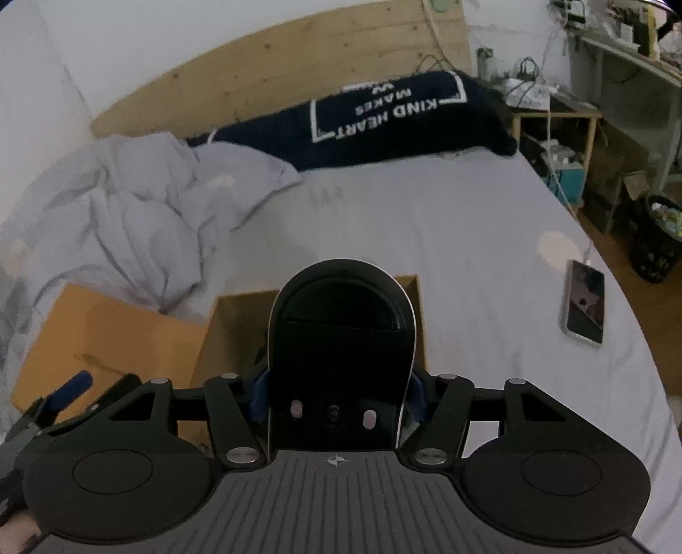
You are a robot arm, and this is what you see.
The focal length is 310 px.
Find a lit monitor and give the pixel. This image doesn't seem to have a lit monitor in it.
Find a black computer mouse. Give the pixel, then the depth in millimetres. <341, 341>, 106 millimeters
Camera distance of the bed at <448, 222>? Its depth is about 578 millimeters.
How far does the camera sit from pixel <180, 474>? Maybe 47 millimeters.
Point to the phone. <584, 308>
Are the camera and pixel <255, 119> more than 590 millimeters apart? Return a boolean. True
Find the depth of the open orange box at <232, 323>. Roughly 470 millimeters.
